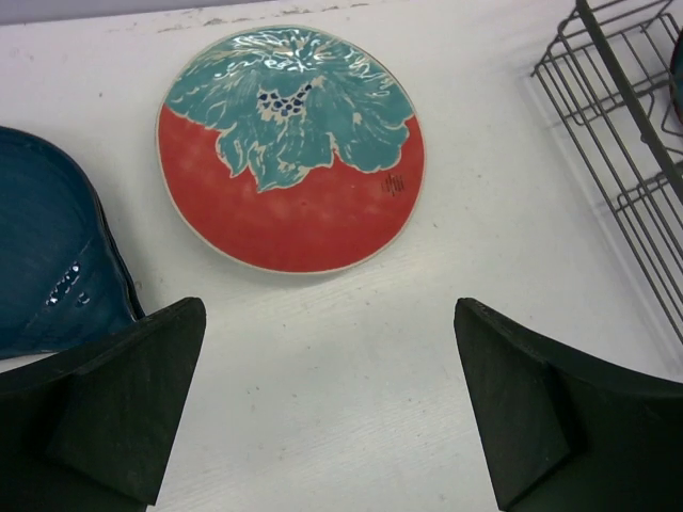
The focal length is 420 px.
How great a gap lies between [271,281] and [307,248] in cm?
5.1

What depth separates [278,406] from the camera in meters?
0.341

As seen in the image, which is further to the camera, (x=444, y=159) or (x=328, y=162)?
(x=444, y=159)

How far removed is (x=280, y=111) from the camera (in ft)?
1.142

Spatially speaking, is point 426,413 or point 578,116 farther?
point 578,116

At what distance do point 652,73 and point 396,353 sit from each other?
0.447m

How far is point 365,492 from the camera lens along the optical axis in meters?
0.345

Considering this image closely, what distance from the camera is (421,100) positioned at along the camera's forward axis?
414mm

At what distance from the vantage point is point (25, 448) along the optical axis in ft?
0.221

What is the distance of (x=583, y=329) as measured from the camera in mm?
410

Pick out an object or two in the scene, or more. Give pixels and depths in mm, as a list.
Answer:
- dark blue plate [43, 257]: 296 mm
- red-orange plate [290, 149]: 343 mm

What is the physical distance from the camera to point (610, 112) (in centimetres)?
46.1

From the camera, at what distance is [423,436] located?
36.1cm

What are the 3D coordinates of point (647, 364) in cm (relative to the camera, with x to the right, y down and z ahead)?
(30.7, 10.4, 41.8)

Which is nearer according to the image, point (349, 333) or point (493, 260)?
point (349, 333)

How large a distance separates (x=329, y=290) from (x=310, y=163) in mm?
109

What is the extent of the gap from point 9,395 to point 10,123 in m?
0.369

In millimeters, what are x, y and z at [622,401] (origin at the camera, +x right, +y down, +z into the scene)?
(41, 21, 60)
